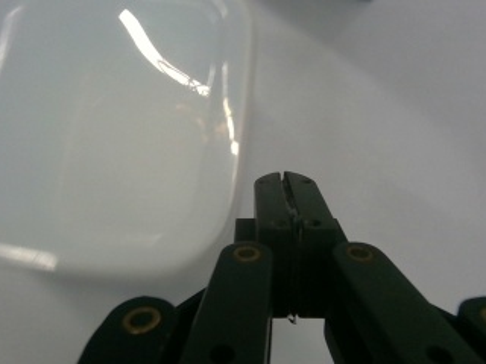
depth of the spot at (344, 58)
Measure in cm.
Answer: 19.9 centimeters
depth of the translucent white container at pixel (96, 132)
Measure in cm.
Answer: 19.9 centimeters
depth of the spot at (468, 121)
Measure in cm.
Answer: 18.6 centimeters
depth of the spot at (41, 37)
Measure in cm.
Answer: 21.5 centimeters
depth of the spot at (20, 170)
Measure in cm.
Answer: 19.8 centimeters
